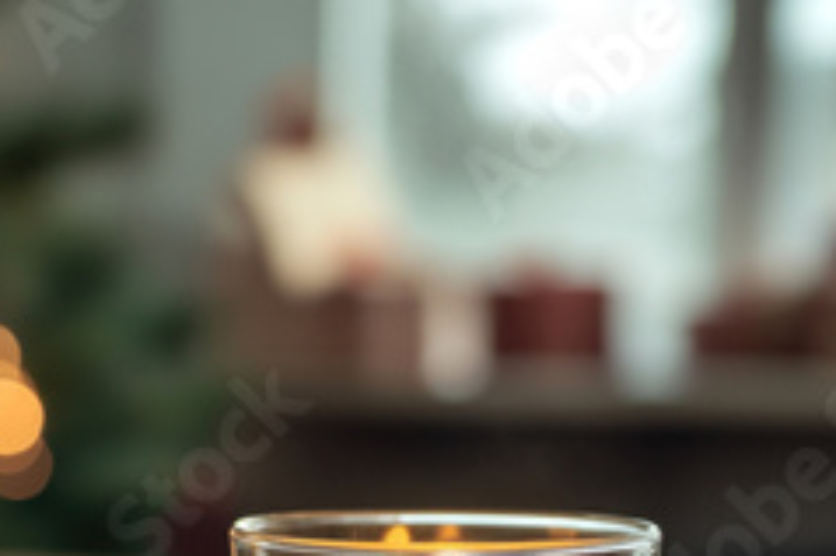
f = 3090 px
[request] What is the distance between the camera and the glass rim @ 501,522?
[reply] 0.608 m or so.
